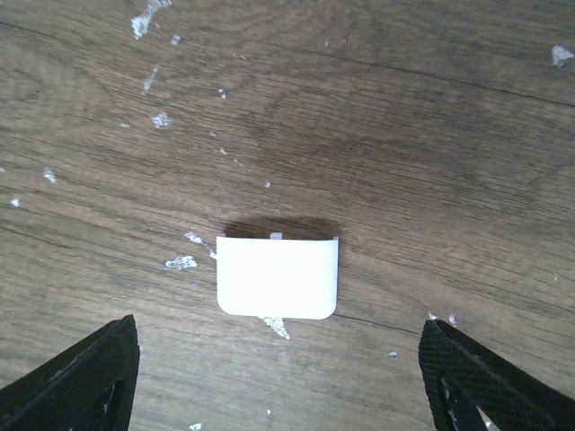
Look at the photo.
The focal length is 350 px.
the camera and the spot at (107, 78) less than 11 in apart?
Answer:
yes
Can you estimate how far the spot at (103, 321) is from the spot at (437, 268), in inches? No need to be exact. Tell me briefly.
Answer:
The 3D distance between the spot at (437, 268) and the spot at (103, 321) comes to 6 in.
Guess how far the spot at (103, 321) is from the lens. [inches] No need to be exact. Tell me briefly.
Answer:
From where the picture was taken, the spot at (103, 321) is about 7 in away.
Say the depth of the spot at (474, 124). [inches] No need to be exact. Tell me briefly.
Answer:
The spot at (474, 124) appears at a camera distance of 6 in.
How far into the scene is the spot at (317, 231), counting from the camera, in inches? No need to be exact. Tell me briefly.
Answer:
Seen from the camera, the spot at (317, 231) lies at a depth of 6 in.
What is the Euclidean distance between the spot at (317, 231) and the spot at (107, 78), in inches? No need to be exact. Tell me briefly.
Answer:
Taking depth into account, the spot at (317, 231) and the spot at (107, 78) are 5 in apart.
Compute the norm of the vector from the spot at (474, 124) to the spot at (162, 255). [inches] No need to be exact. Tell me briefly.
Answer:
The distance of the spot at (474, 124) from the spot at (162, 255) is about 6 in.
